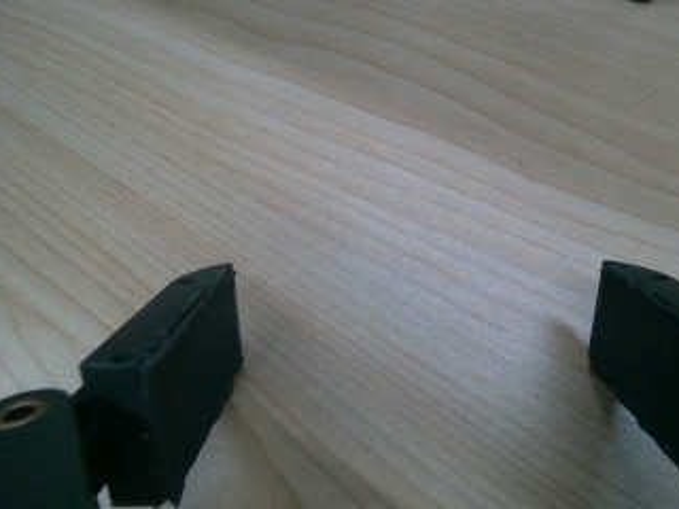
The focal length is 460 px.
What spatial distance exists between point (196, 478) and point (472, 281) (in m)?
0.073

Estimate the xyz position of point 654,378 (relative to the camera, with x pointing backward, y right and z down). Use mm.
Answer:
(-68, 49, 19)

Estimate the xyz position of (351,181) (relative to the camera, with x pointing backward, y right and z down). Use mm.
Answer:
(-127, 3, -20)

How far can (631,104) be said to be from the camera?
0.444ft

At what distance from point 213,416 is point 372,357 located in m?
0.036

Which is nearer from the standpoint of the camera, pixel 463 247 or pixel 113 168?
pixel 463 247

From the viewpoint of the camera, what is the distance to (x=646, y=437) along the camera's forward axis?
0.295 feet

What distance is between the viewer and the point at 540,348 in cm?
10.1

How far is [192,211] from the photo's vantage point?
0.414ft

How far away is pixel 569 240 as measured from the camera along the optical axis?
0.373ft

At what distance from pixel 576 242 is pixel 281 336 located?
3.03 inches

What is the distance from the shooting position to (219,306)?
8.1cm

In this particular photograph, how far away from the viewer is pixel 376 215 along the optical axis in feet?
0.398

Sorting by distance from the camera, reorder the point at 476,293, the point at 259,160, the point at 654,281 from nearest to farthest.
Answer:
1. the point at 654,281
2. the point at 476,293
3. the point at 259,160

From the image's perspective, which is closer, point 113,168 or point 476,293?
point 476,293

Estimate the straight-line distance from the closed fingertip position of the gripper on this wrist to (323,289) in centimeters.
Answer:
2.2

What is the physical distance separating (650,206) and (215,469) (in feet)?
0.406

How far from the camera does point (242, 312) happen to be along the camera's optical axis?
0.363 ft

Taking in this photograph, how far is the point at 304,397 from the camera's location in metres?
0.100

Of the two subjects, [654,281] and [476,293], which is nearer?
[654,281]

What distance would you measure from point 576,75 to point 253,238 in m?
0.115

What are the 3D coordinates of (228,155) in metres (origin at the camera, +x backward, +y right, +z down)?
(-0.135, -0.032, -0.028)

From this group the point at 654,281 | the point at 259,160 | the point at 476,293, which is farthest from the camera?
the point at 259,160

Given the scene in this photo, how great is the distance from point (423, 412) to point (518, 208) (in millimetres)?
59

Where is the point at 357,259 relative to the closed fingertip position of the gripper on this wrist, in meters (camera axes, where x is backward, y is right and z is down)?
(-0.004, -0.013, -0.005)

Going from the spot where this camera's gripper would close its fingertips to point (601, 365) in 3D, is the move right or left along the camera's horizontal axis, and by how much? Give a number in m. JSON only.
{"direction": "right", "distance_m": 0.038}

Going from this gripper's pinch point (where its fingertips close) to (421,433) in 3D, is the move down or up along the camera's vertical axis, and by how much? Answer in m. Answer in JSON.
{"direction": "down", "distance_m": 0.031}
